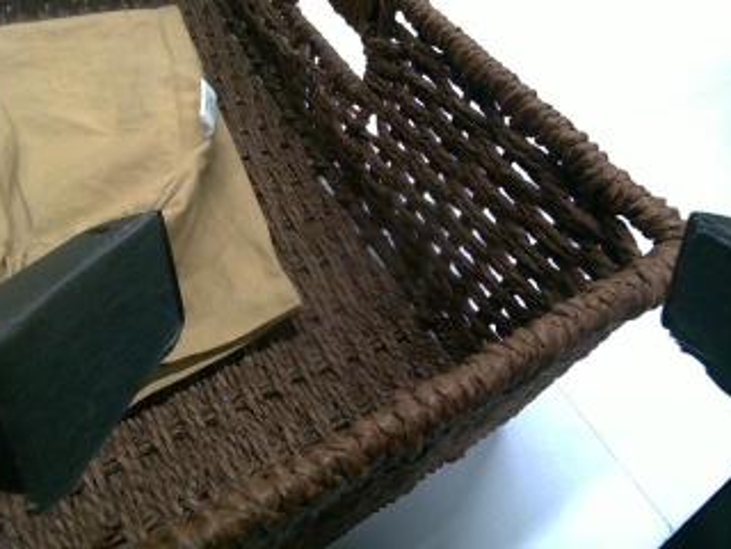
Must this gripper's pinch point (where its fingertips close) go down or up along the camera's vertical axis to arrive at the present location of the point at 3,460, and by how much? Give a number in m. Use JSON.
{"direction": "down", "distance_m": 0.026}

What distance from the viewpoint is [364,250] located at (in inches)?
9.80

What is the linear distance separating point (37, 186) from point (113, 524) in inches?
5.64

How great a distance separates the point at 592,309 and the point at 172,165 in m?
0.198

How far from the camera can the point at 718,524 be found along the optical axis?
0.216 meters

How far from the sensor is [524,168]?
0.506ft

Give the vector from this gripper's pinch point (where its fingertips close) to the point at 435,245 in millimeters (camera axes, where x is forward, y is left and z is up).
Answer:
(96, -20, 7)

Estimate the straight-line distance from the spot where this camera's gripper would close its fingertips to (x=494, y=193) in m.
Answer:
0.071

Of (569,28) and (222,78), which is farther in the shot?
(569,28)

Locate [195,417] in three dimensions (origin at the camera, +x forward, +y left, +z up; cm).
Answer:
(18.9, 6.4, -5.4)

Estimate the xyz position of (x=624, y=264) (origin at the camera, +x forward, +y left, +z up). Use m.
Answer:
(0.129, -0.069, 0.003)

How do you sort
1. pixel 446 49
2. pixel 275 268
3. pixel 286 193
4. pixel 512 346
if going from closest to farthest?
pixel 512 346 < pixel 446 49 < pixel 275 268 < pixel 286 193

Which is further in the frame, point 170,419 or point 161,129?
point 161,129

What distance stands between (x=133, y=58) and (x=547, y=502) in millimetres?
293

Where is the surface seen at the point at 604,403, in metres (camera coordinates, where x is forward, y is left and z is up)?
(0.221, -0.109, -0.059)

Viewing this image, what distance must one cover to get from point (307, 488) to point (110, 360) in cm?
3.3

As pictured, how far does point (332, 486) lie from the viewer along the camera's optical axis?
73 mm

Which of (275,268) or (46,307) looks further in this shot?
(275,268)

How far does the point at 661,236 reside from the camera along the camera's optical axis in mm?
117

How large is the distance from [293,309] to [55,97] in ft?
0.573

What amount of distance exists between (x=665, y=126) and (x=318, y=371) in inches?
12.90

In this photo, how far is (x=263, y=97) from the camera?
1.015 ft

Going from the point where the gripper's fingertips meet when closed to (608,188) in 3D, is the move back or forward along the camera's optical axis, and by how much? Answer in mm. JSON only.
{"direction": "forward", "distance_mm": 20}

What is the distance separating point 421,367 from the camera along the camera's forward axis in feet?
0.701

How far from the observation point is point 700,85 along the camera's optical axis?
40.7 cm

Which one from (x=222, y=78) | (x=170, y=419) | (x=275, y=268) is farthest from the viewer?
(x=222, y=78)

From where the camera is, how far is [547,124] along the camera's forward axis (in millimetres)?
140
